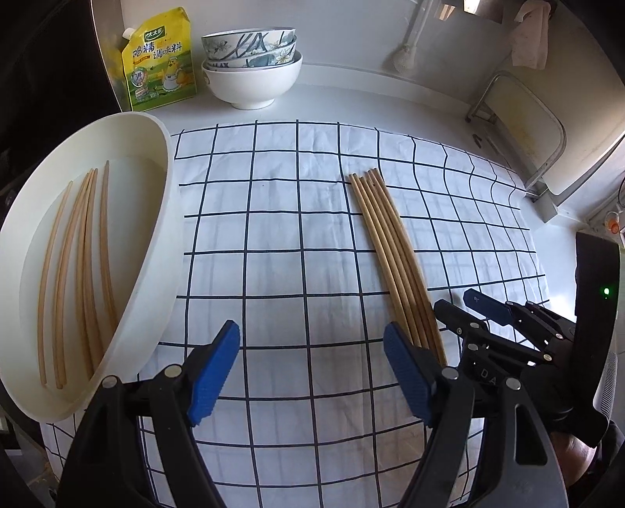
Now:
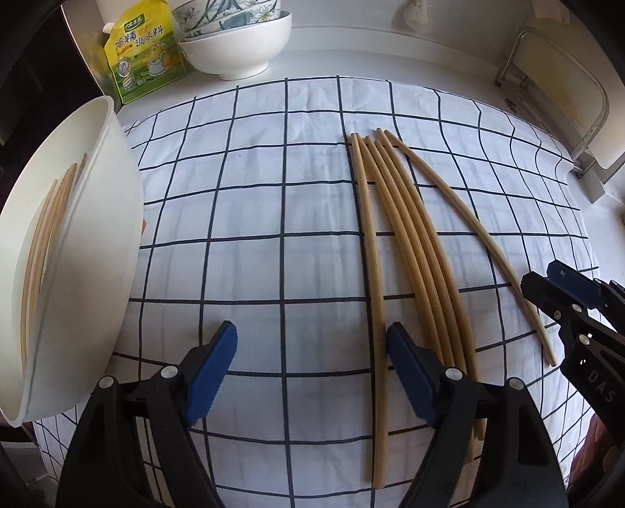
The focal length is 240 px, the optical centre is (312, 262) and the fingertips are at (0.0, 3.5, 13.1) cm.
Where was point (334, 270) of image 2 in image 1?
[339, 276]
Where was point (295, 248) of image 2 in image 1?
[312, 259]
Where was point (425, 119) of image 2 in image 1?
[402, 162]
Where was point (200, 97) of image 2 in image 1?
[222, 126]
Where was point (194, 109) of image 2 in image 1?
[217, 136]
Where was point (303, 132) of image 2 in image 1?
[311, 170]
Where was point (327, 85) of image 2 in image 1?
[329, 130]
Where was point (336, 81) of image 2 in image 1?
[336, 128]
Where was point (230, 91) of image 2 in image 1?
[249, 124]
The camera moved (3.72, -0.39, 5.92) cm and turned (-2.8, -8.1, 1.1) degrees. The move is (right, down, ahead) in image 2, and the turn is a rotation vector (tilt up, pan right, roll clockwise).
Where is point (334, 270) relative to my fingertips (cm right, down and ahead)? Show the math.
In image 1: (339, 276)
Lens distortion: small
Without the rotation = (339, 276) rotated by (2.8, 8.1, -1.1) degrees = (374, 264)
Disparity in x = 374 - 334 = 40 px
Pixels from centre = 374 - 312 = 62 px
Depth = (focal length * move right - pixels from centre * move ahead) / disparity = (240 * 3.72 - 62 * 5.92) / 40 = (892.8 - 367.04) / 40 = 525.76 / 40 = 13.1 cm
Right of the camera = (x - centre x) * depth / focal length = (334 - 312) * 13.1 / 240 = 1.2 cm
Down from the camera = (y - centre y) * depth / focal length = (270 - 262) * 13.1 / 240 = 0.4 cm
From the fingertips = (right, down, depth) - fingertips = (1.2, 0.4, 13.1) - (0.0, 3.5, 13.1) = (1.2, -3.1, 0.0) cm
Would closing now pinch that exact spot? no
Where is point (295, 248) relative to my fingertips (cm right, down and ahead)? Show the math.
In image 1: (312, 259)
Lens distortion: small
Without the rotation = (312, 259) rotated by (2.8, 8.1, -1.1) degrees = (346, 247)
Disparity in x = 346 - 295 = 51 px
Pixels from centre = 346 - 312 = 34 px
Depth = (focal length * move right - pixels from centre * move ahead) / disparity = (240 * 3.72 - 34 * 5.92) / 51 = (892.8 - 201.28) / 51 = 691.52 / 51 = 13.6 cm
Right of the camera = (x - centre x) * depth / focal length = (295 - 312) * 13.6 / 240 = -1.0 cm
Down from the camera = (y - centre y) * depth / focal length = (248 - 262) * 13.6 / 240 = -0.8 cm
From the fingertips = (right, down, depth) - fingertips = (-1.0, -0.8, 13.6) - (0.0, 3.5, 13.1) = (-1.0, -4.3, 0.5) cm
Would closing now pinch that exact spot? no
